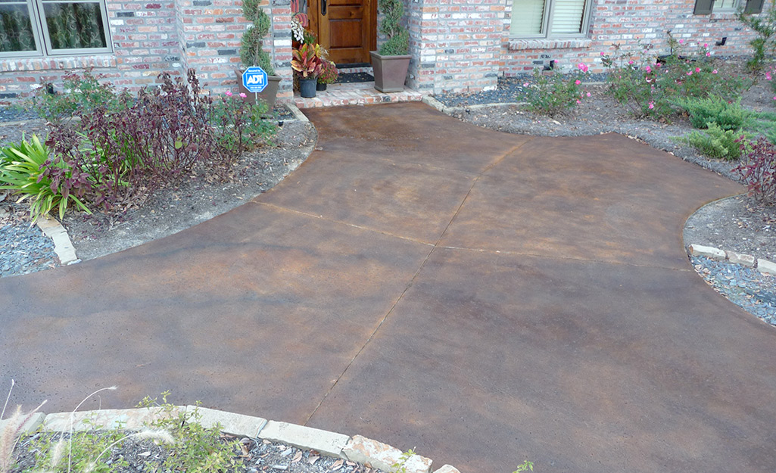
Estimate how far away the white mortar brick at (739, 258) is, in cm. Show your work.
Opposite edges: (726, 256), (755, 262)
Real size ~ 21.0 cm
Apparent size = sqrt((755 - 726)**2 + (262 - 256)**2) = 30 px
Focal length ~ 590 px
Distance = focal length * real size / apparent size = 590 * 21.0 / 30 = 413.0 cm
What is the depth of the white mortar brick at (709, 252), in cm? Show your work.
Opposite edges: (688, 248), (726, 255)
Real size ~ 28.5 cm
Apparent size = sqrt((726 - 688)**2 + (255 - 248)**2) = 39 px
Distance = focal length * real size / apparent size = 590 * 28.5 / 39 = 431.2 cm
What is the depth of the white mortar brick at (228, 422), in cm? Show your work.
Opposite edges: (197, 412), (265, 425)
Real size ~ 31.7 cm
Apparent size = sqrt((265 - 197)**2 + (425 - 412)**2) = 69 px
Distance = focal length * real size / apparent size = 590 * 31.7 / 69 = 271.1 cm
